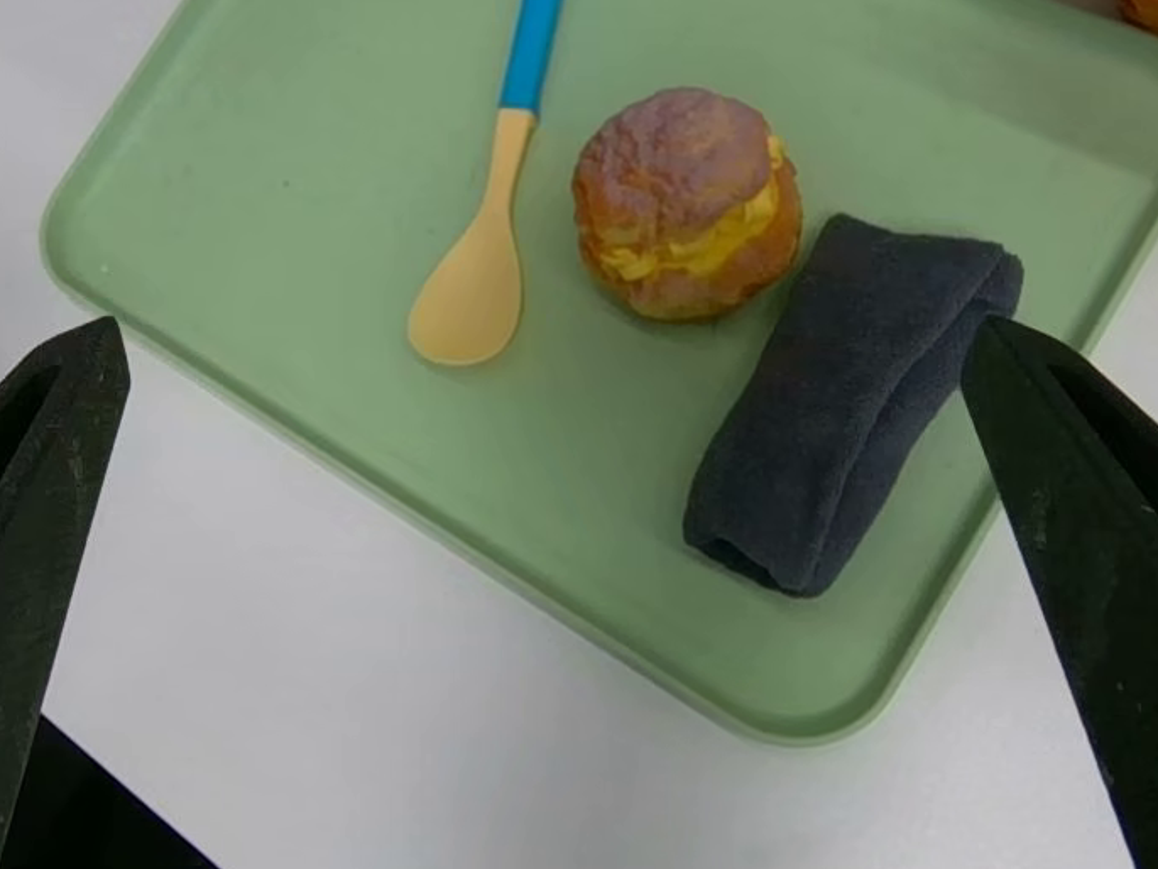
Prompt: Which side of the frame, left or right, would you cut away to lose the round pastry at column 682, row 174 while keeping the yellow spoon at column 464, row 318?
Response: Right.

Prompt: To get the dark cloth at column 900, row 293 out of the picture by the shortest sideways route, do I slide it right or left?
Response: Right.

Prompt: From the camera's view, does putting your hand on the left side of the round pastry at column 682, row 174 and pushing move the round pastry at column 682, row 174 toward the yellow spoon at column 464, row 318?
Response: No.

